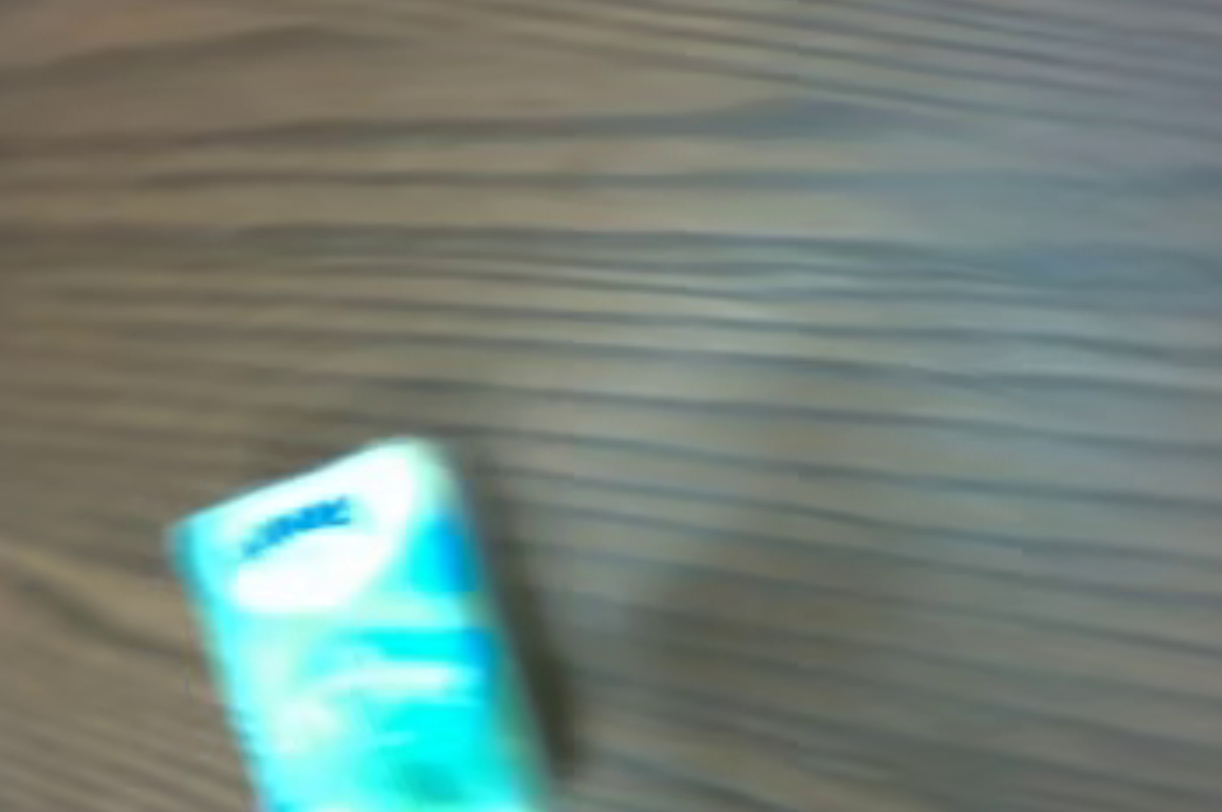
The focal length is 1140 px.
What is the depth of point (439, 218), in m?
0.222
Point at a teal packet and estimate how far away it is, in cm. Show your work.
Location: (330, 565)
Endpoints: (231, 717), (499, 624)
Apparent span = sqrt((499 - 231)**2 + (717 - 624)**2) = 284 px
Physical span ~ 5.2 cm
Distance = focal length * physical span / apparent span = 1140 * 5.2 / 284 = 20.9 cm
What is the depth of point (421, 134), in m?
0.221
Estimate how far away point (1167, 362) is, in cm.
19.4
